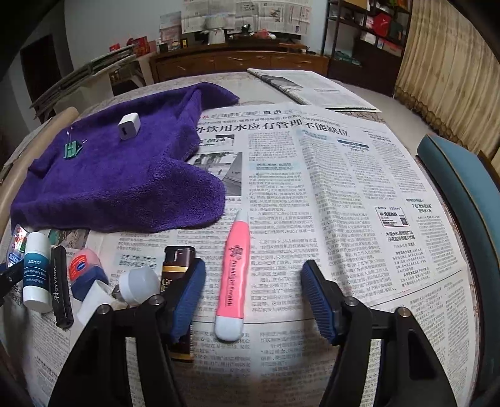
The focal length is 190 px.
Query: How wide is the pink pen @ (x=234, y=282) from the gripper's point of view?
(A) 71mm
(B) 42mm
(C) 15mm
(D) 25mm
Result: C
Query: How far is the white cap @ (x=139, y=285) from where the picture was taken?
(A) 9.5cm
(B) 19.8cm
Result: A
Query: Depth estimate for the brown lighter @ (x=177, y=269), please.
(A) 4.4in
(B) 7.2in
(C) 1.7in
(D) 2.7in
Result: A
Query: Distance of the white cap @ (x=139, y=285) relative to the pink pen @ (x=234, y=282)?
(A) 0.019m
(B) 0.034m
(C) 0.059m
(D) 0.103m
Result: C
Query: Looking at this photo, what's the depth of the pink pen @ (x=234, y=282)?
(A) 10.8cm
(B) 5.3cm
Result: A
